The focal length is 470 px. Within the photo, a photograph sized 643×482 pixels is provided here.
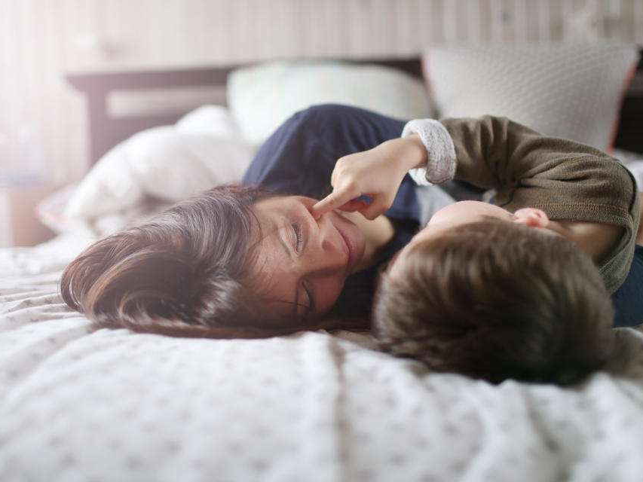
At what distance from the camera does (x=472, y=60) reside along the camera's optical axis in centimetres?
141

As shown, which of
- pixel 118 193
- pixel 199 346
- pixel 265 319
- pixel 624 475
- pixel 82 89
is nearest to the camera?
pixel 624 475

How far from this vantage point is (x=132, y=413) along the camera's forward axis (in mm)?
352

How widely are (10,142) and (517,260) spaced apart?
2209mm

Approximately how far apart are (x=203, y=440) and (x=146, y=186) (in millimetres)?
1065

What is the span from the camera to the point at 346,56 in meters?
1.96

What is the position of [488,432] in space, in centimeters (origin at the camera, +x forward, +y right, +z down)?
(34, 12, 14)

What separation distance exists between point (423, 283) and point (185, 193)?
0.99 metres

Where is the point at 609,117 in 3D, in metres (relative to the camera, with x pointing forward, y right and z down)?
(1.37, 0.85, -0.37)

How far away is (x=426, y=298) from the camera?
420 mm

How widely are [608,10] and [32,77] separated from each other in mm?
2391

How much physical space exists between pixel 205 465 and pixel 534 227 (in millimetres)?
403

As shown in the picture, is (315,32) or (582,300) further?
(315,32)

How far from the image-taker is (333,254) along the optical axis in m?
0.63

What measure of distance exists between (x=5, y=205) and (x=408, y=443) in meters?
1.72

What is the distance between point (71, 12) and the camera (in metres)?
1.99

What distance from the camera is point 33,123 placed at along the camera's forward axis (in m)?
2.05

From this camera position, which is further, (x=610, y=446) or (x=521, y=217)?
(x=521, y=217)

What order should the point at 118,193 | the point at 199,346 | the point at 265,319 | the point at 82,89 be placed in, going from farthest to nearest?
the point at 82,89 → the point at 118,193 → the point at 265,319 → the point at 199,346

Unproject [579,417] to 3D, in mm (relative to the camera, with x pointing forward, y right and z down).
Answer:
(352, 195, 134)

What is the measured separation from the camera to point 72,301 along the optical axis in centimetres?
66

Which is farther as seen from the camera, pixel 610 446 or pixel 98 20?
pixel 98 20

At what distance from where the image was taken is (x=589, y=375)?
0.42 meters
